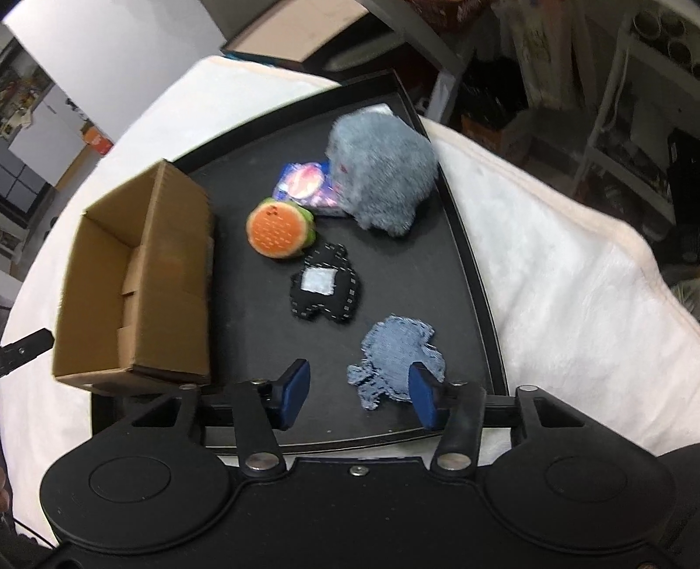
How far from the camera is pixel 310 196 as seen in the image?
284 millimetres

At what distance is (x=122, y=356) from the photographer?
30.1cm

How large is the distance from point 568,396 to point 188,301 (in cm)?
30.5

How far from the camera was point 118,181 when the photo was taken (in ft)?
1.616

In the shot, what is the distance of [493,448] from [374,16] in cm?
63.1

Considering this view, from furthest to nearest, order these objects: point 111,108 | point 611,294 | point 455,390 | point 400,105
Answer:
point 111,108, point 400,105, point 611,294, point 455,390

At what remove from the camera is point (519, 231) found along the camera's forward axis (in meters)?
0.240

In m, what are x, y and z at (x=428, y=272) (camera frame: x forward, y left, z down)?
(0.254, -0.056, -0.012)

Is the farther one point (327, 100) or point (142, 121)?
point (142, 121)

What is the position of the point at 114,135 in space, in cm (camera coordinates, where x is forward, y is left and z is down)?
(117.5, 123.2, -77.2)

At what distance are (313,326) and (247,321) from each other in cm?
6.6

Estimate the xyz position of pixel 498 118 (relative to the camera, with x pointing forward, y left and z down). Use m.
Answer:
(0.567, -0.292, -0.351)

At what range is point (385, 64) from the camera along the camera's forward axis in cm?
48.3

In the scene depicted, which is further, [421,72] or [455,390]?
[421,72]

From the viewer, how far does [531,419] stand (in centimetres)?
6.8

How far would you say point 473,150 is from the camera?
27.7 centimetres

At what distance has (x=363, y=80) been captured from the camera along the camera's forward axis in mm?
313

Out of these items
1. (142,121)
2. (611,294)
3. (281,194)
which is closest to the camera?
(611,294)

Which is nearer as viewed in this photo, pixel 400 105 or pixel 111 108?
pixel 400 105

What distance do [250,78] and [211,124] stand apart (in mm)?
113

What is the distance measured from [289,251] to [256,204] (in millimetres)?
96

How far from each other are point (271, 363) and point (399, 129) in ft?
0.696

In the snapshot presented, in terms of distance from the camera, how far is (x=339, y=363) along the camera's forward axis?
0.812 feet
